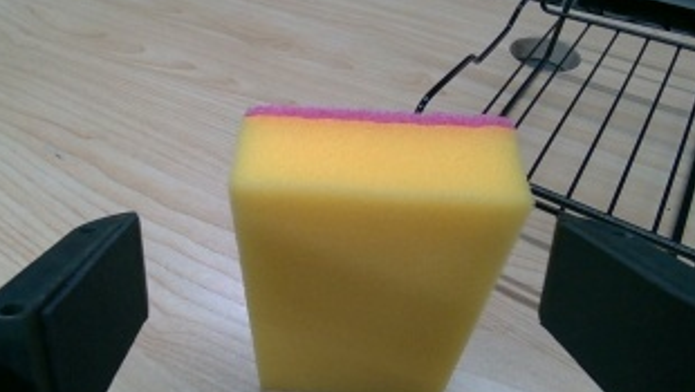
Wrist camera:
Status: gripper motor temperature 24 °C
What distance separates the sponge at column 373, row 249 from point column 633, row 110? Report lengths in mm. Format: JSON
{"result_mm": 285}
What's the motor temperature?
The gripper motor temperature is 24 °C.
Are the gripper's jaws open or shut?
The gripper's jaws are open.
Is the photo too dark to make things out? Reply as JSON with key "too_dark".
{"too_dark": false}
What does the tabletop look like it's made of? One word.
Wood
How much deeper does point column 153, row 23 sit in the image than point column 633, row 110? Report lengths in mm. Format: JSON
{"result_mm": 54}
